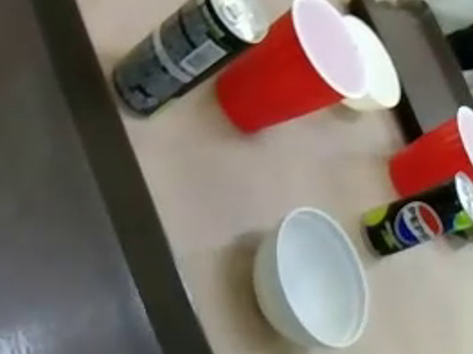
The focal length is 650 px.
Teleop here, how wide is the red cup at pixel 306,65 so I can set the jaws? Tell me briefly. Close to 81 mm.
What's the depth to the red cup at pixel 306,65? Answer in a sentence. The depth is 507 mm.
